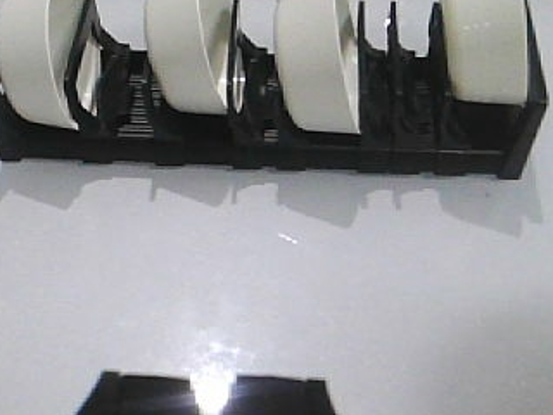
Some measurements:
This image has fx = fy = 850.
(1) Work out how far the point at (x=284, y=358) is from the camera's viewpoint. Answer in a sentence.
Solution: That's 556 millimeters.
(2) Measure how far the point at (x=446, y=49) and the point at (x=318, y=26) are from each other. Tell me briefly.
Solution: Around 94 millimeters, point to point.
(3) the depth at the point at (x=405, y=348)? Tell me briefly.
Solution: Estimated at 565 millimeters.
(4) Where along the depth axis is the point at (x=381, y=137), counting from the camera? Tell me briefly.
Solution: Approximately 656 millimeters.
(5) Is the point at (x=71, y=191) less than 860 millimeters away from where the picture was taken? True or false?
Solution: true
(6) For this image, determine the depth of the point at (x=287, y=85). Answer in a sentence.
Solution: The point at (x=287, y=85) sits about 615 millimeters away.
